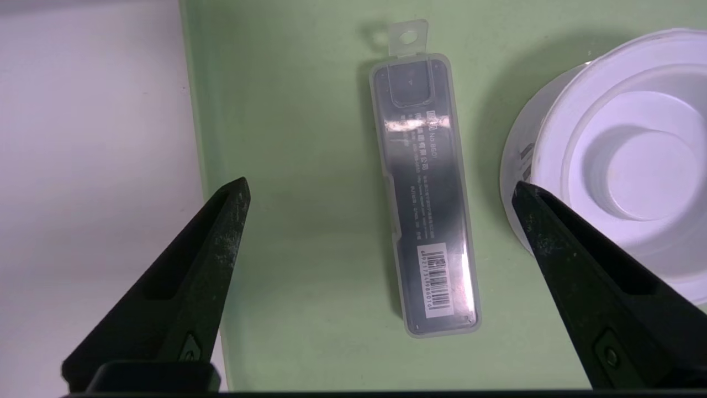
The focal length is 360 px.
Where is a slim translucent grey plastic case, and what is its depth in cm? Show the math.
Location: (411, 79)
Edges: (403, 22), (444, 334)
Apparent span = √((444 - 403)² + (334 - 22)²) = 315 px
True span ≈ 14.5 cm
Depth = focal length × true span / apparent span = 360 × 14.5 / 315 = 16.6 cm
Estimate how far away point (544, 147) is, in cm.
13.4
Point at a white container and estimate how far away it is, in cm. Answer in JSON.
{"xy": [607, 141], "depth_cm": 14.7}
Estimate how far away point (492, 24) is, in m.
0.164
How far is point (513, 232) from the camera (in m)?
0.172
